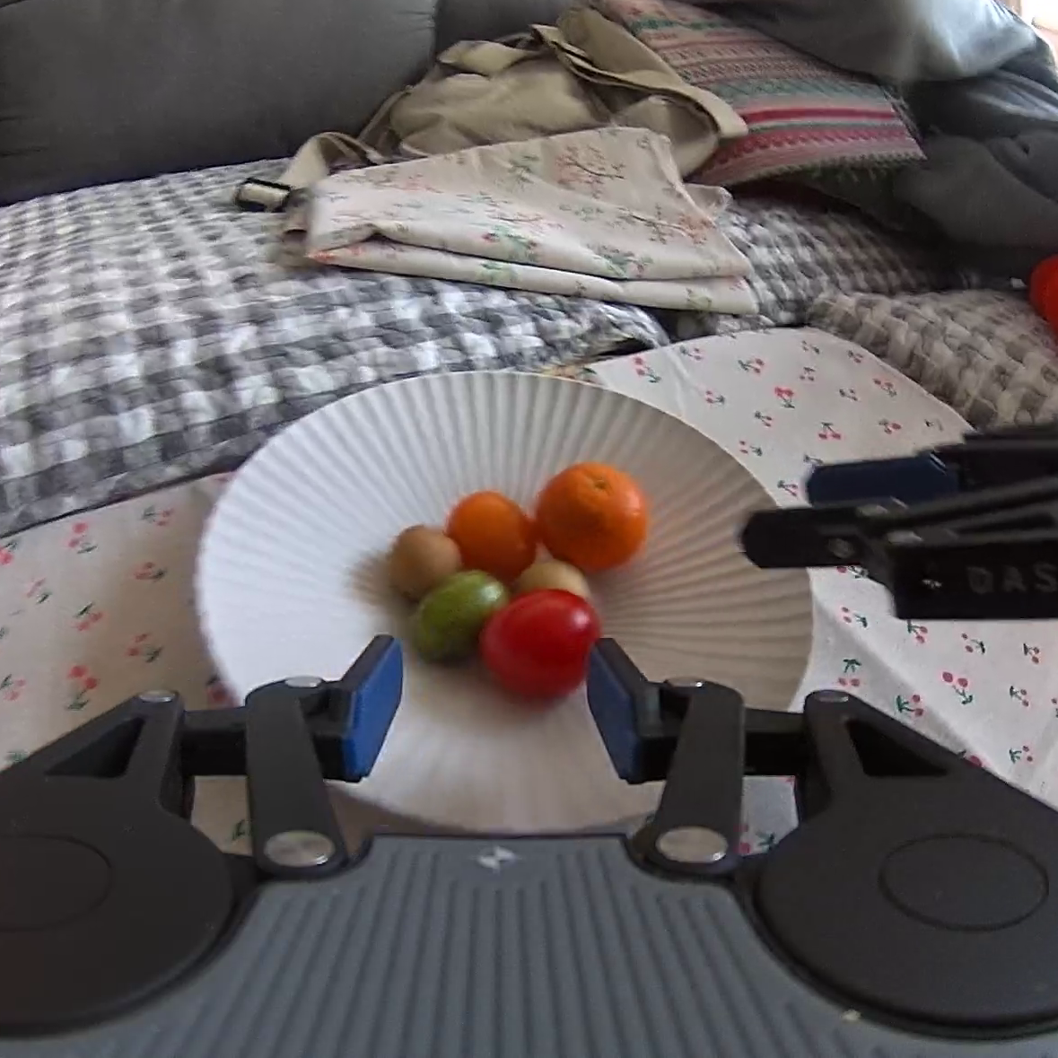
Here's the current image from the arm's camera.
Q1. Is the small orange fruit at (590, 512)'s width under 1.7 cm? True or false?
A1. false

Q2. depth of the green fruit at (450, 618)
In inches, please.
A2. 8.6 in

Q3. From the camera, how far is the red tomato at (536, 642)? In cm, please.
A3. 19.7 cm

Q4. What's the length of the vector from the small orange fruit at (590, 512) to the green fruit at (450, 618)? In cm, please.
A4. 6.2 cm

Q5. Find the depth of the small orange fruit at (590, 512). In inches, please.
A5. 9.3 in

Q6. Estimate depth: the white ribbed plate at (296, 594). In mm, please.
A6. 221 mm

